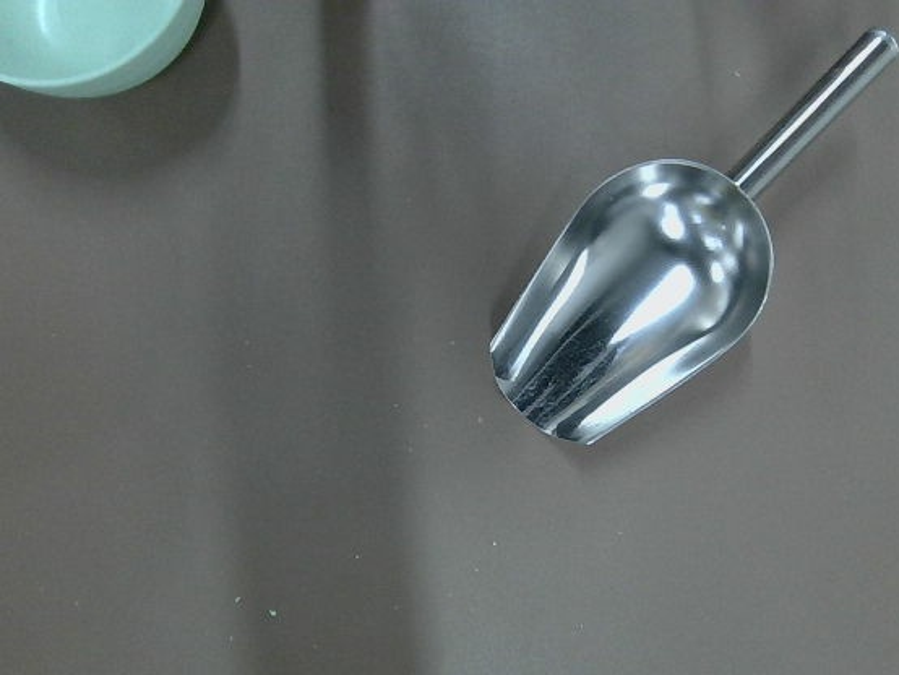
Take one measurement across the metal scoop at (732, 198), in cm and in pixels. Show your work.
True size ≈ 23.8 cm
Endpoints: (520, 411), (893, 38)
Apparent size = √((893 − 520)² + (411 − 38)²) = 528 px
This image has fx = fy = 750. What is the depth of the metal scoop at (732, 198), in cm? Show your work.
Distance from the camera = focal length × true size ÷ apparent size = 750 × 23.8 ÷ 528 = 33.8 cm
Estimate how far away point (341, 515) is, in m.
0.381
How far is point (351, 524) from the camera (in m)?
0.381
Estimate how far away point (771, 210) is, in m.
0.386
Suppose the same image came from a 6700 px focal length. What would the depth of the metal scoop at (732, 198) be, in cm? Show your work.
Distance from the camera = focal length × true size ÷ apparent size = 6700 × 23.8 ÷ 528 = 302.0 cm
